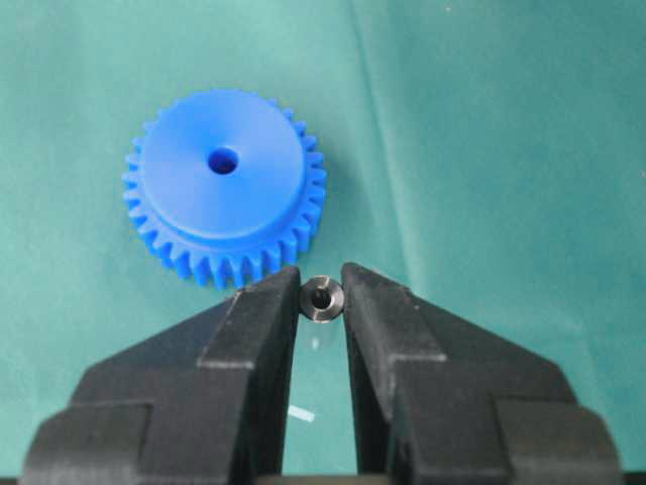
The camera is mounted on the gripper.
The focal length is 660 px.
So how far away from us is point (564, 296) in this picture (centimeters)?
about 31.5 centimetres
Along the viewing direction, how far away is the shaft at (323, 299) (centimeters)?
about 16.0 centimetres
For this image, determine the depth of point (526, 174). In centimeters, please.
about 33.3 centimetres
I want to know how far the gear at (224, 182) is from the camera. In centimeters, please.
about 28.0 centimetres
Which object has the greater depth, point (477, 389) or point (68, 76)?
point (68, 76)
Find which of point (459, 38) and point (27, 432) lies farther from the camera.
point (459, 38)
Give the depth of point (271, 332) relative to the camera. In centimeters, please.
about 10.9 centimetres
